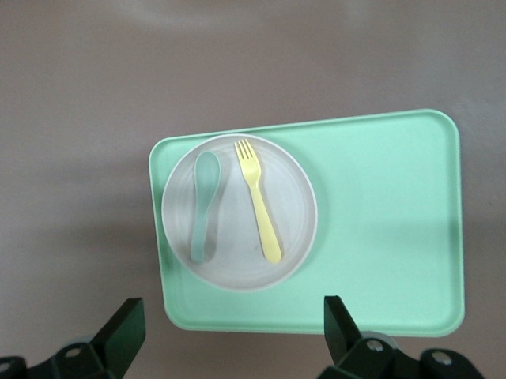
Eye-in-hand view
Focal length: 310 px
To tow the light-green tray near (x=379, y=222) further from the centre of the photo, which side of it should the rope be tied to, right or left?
right
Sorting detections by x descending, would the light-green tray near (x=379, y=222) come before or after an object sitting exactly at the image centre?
before
